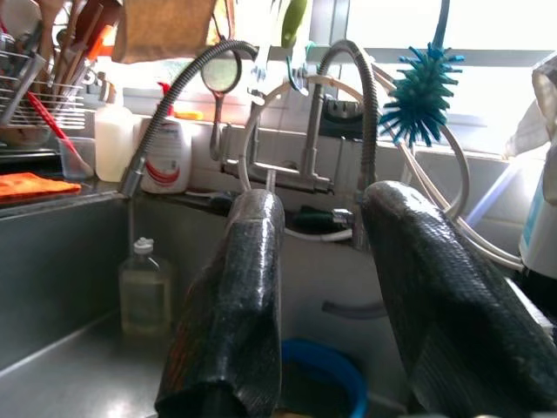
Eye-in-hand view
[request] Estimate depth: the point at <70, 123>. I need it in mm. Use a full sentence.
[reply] In this image, the depth of the point at <70, 123> is roughly 698 millimeters.
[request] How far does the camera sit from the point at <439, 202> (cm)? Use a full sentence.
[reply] The distance between the lens and the point at <439, 202> is 39.2 centimeters.
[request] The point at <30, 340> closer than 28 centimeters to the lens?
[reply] nope
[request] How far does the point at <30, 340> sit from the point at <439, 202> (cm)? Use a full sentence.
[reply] Measured point to point, the point at <439, 202> and the point at <30, 340> are 59.3 centimeters apart.
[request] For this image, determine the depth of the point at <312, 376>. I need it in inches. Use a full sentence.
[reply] In camera coordinates, the point at <312, 376> has a depth of 19.4 inches.
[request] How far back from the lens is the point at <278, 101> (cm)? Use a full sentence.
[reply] The distance from the camera to the point at <278, 101> is 53.8 centimeters.
